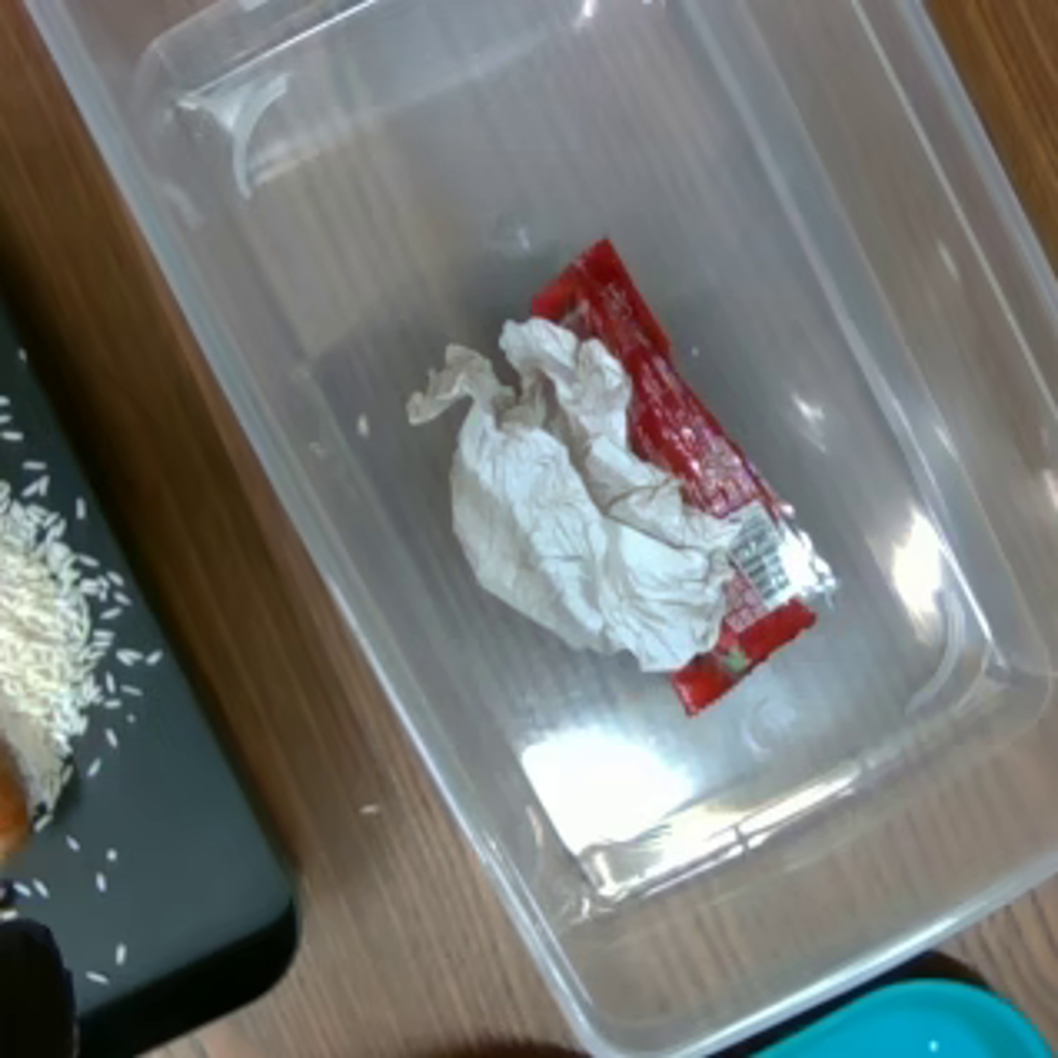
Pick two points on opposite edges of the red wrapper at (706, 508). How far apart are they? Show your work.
Real size ≈ 12.7 cm
Edges: (604, 240), (764, 660)
Size in pixels = √((764 - 604)² + (660 - 240)²) = 449 px
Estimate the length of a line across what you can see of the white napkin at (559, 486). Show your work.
Real size ≈ 11.2 cm
Edges: (460, 348), (687, 665)
Size in pixels = √((687 - 460)² + (665 - 348)²) = 390 px
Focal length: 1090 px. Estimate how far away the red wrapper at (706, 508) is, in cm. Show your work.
Depth = focal length × real size / size in pixels = 1090 × 12.7 / 449 = 30.8 cm
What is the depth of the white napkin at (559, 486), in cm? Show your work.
Depth = focal length × real size / size in pixels = 1090 × 11.2 / 390 = 31.3 cm
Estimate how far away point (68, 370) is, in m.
0.343
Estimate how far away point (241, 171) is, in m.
0.342
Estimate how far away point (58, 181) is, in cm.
34.1
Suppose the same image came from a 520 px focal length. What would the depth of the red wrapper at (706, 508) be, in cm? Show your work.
Depth = focal length × real size / size in pixels = 520 × 12.7 / 449 = 14.7 cm
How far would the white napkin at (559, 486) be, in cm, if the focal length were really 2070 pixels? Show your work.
Depth = focal length × real size / size in pixels = 2070 × 11.2 / 390 = 59.4 cm
